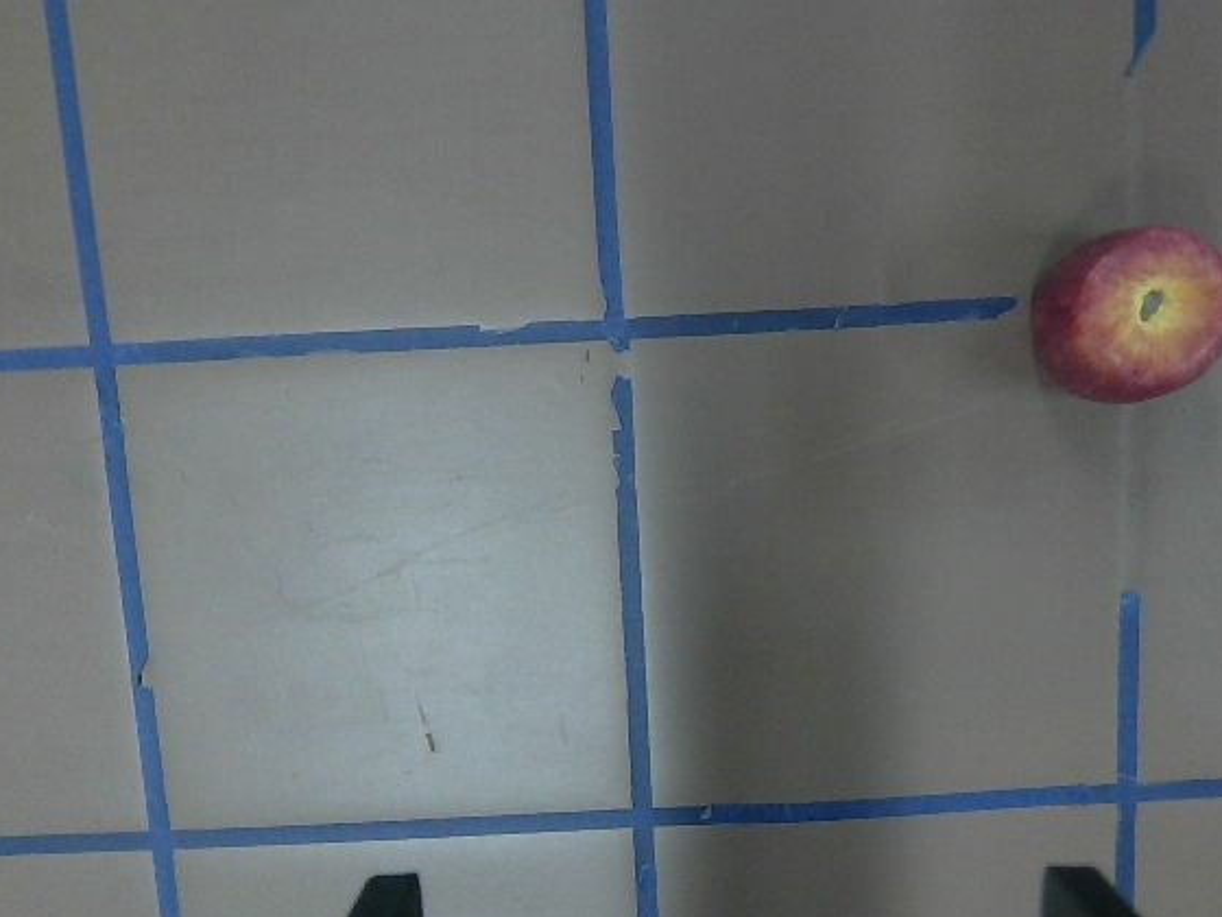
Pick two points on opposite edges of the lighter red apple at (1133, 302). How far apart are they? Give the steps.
Actual size ~ 6.8 cm
Edges: (1133, 230), (1133, 400)
Size in the image = 400 - 230 = 170 px
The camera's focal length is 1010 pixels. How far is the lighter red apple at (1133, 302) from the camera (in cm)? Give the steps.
Depth = focal length * actual size / size in the image = 1010 * 6.8 / 170 = 40.4 cm
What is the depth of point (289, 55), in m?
0.45
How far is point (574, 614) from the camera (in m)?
0.49
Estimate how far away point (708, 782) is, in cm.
50.3
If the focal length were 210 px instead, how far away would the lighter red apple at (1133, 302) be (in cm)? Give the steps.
Depth = focal length * actual size / size in the image = 210 * 6.8 / 170 = 8.4 cm
